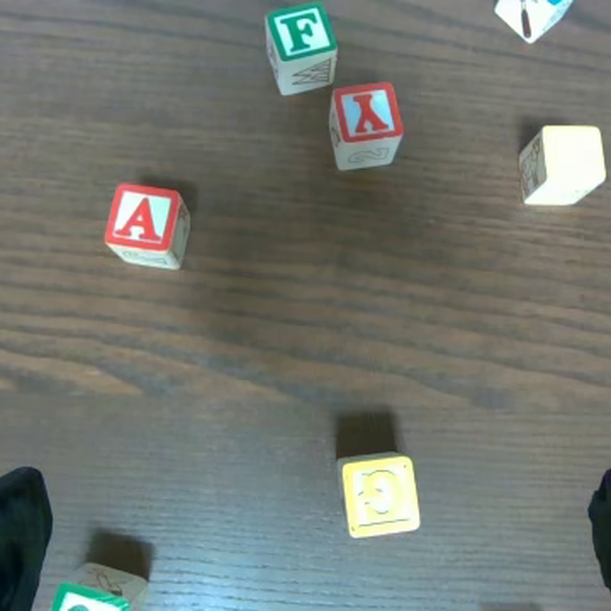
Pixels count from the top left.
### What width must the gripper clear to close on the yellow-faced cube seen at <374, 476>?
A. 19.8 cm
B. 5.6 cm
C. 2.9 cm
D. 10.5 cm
C. 2.9 cm

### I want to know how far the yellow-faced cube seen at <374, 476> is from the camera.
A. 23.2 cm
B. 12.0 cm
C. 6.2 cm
A. 23.2 cm

